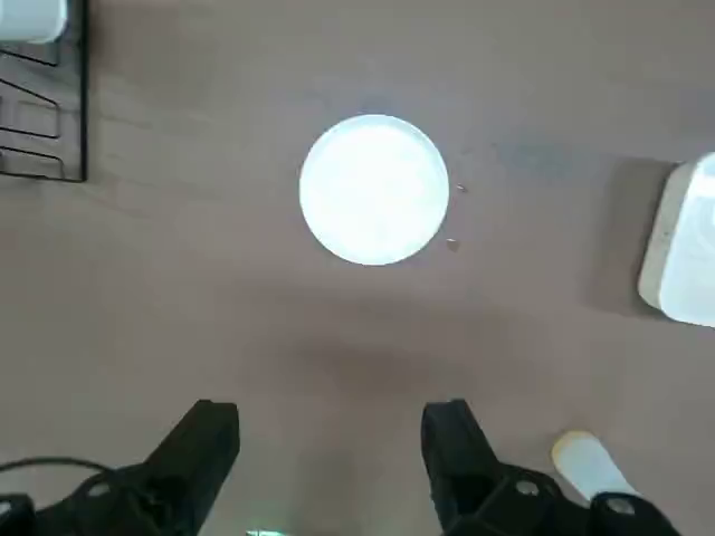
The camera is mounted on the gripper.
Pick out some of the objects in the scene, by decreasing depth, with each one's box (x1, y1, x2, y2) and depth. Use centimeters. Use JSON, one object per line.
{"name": "white round lid", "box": [299, 115, 449, 266], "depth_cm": 54.9}
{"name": "black wire rack", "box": [0, 0, 90, 183], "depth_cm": 54.0}
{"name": "white plastic container", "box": [639, 153, 715, 327], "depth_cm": 50.6}

